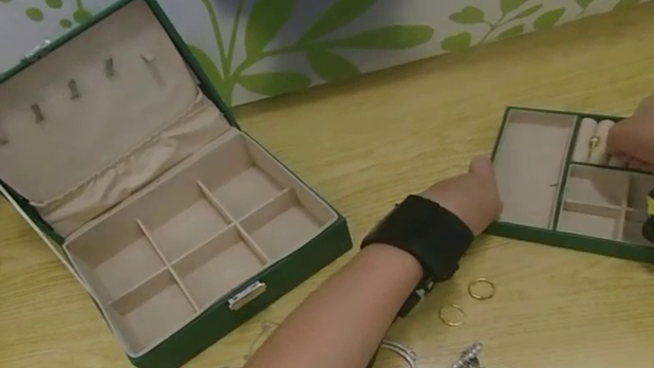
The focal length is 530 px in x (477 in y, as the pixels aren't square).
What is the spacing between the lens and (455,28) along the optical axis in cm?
59.6

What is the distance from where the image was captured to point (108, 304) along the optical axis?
0.488 meters

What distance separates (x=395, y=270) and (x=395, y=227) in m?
0.040

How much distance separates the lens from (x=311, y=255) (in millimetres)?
469

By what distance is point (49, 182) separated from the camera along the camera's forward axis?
0.495 meters

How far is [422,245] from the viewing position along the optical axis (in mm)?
385

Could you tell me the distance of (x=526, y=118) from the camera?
57.6 centimetres

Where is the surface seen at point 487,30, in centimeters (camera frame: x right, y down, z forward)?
(16.5, -17.4, 60.7)

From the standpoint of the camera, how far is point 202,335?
1.452ft

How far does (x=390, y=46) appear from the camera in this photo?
604 mm

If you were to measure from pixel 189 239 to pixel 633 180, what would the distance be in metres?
0.416

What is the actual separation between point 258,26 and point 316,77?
3.87 inches

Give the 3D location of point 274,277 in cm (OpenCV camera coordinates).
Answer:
(-4.5, 9.1, 45.4)

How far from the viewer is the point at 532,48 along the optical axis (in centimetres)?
66.6

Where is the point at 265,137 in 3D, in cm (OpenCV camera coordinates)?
(-7.2, -5.8, 61.9)
